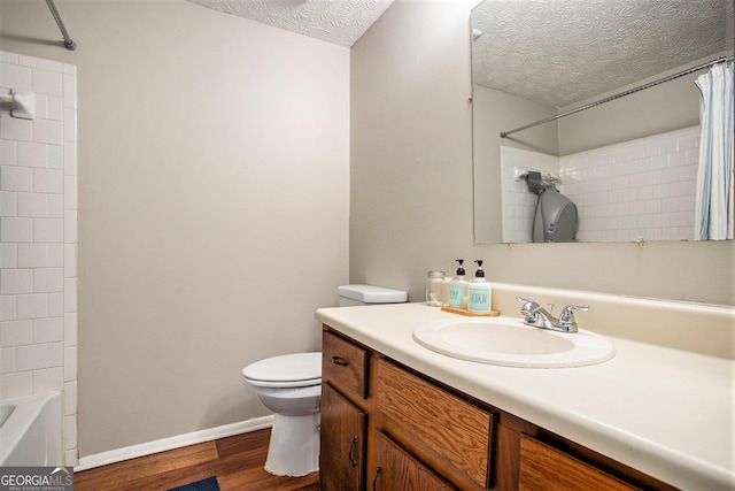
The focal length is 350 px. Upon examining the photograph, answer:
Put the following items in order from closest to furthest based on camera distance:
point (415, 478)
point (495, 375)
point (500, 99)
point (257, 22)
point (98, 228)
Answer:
point (495, 375), point (415, 478), point (500, 99), point (98, 228), point (257, 22)

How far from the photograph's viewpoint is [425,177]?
1.64 meters

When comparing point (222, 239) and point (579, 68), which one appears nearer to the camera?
point (579, 68)

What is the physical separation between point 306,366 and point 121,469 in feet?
3.12

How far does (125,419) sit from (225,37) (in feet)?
6.65

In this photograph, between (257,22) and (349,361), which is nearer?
(349,361)

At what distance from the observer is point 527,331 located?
3.21ft

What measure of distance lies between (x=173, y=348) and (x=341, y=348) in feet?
3.78

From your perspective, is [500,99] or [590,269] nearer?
[590,269]

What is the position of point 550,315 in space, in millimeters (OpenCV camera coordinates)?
(502, 192, 971)

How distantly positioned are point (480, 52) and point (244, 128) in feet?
4.23

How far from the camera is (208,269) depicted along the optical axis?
1.89 meters

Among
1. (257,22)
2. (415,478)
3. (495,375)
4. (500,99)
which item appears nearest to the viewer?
(495,375)

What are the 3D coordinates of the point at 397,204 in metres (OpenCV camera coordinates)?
(0.16, -0.21, 1.83)

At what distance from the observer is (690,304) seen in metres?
0.81

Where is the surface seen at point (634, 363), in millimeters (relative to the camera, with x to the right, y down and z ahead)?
(527, 234, 700)

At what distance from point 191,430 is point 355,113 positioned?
6.65 feet

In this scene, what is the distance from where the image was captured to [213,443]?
1851mm

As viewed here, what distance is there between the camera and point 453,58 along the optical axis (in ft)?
4.89

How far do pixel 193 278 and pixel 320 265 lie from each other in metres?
0.71

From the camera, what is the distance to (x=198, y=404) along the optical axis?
6.13 feet

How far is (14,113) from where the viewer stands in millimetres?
1489

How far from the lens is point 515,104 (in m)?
1.26
